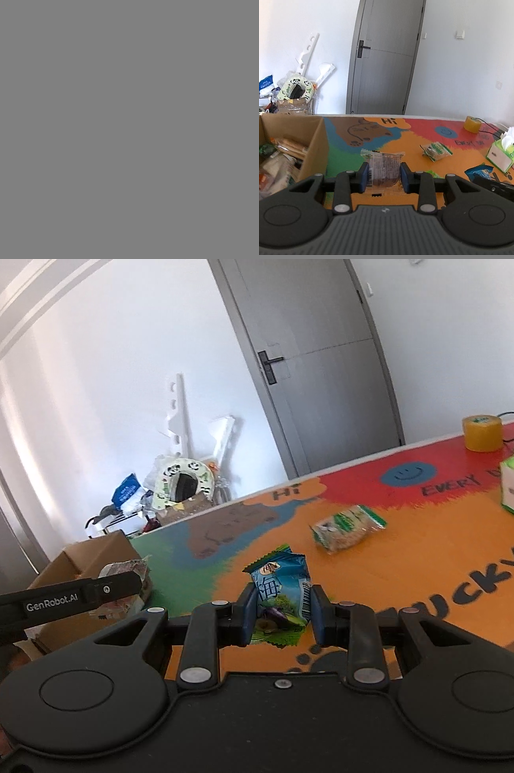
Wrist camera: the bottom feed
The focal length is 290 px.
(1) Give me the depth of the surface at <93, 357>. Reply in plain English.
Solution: The z-distance from the camera to the surface at <93, 357> is 1.73 m.
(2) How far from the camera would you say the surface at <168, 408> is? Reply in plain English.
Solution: From where the picture was taken, the surface at <168, 408> is about 1.90 m away.
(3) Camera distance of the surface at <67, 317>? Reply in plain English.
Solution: The camera is separated from the surface at <67, 317> by 1.56 m.
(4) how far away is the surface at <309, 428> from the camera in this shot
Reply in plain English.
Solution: Measured from the camera, the surface at <309, 428> is 1.92 m away.
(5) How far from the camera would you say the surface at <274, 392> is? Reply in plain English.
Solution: The range from the camera to the surface at <274, 392> is 1.82 m.
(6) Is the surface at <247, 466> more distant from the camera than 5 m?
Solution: No
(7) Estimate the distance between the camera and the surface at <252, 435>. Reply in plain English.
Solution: The range from the camera to the surface at <252, 435> is 1.96 m.
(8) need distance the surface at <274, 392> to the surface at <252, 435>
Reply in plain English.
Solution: The surface at <274, 392> and the surface at <252, 435> sit about 0.32 m from each other.
